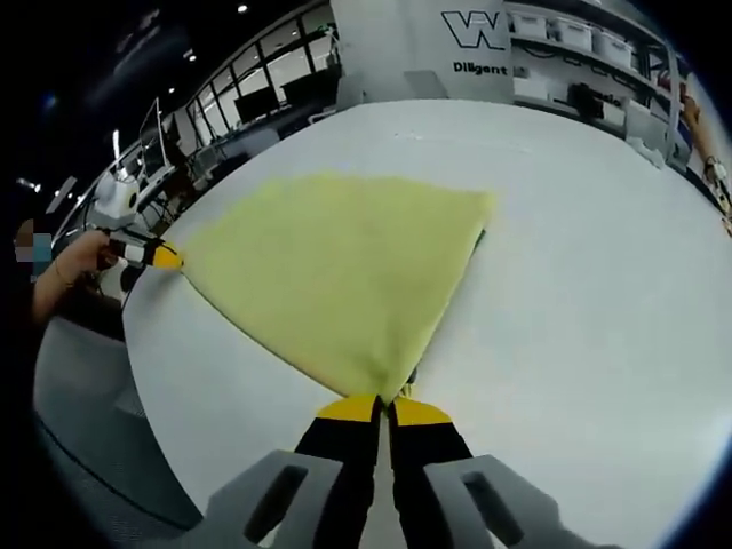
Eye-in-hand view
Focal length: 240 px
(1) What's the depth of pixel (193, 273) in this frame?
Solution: about 24.8 cm
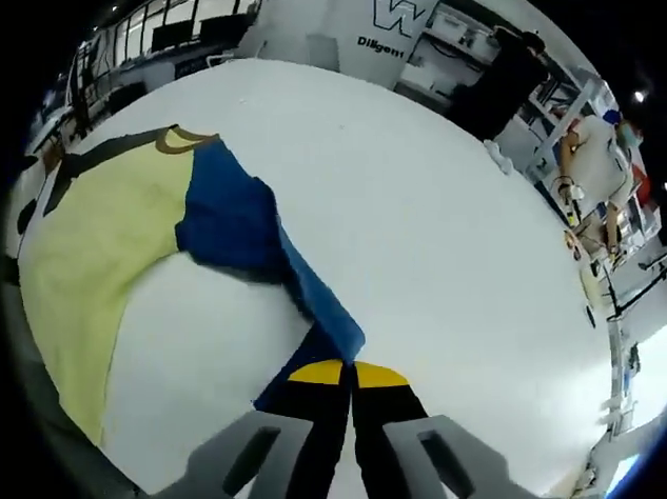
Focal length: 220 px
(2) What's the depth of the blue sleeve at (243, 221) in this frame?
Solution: about 21.2 cm
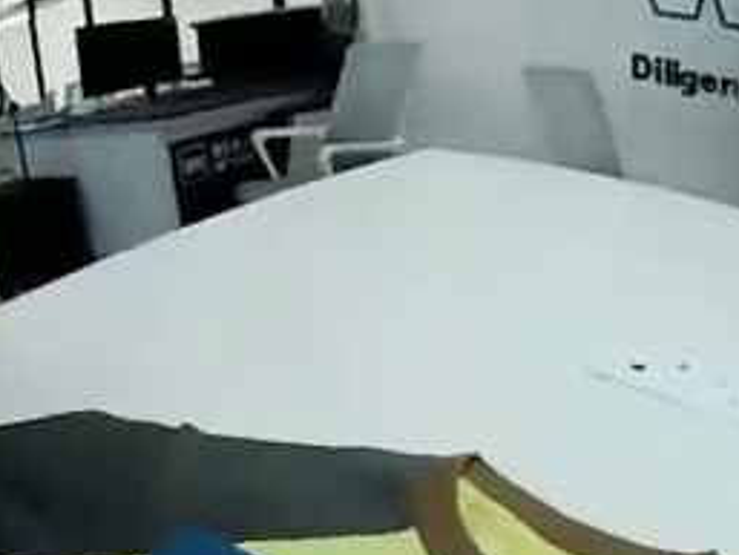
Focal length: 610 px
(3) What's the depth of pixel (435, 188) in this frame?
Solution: about 78.2 cm
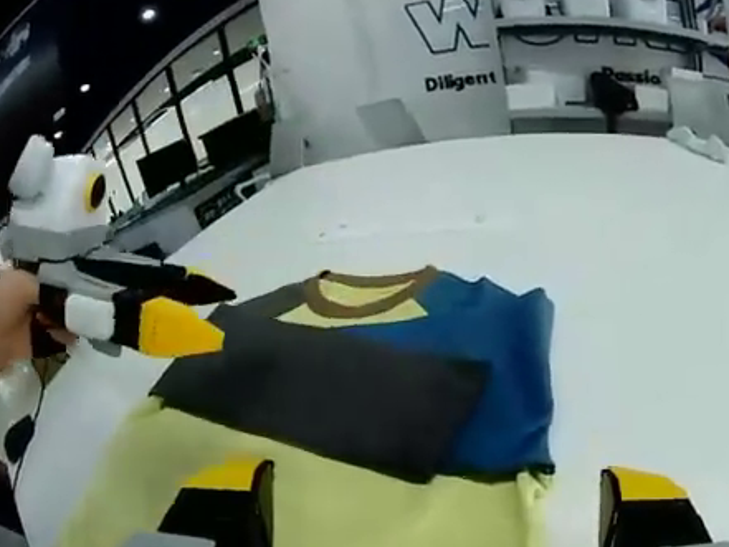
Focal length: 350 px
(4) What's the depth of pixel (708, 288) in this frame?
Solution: about 19.2 cm
